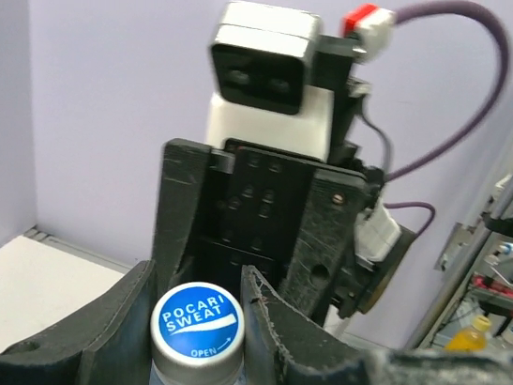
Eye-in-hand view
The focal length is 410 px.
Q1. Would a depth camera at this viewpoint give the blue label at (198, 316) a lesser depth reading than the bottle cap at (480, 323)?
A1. Yes.

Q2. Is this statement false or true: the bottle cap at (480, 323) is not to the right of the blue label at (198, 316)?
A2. False.

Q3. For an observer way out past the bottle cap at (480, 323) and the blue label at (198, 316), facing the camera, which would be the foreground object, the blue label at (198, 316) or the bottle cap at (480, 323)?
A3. The bottle cap.

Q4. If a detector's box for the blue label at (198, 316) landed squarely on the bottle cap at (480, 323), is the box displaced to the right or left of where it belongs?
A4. Right.

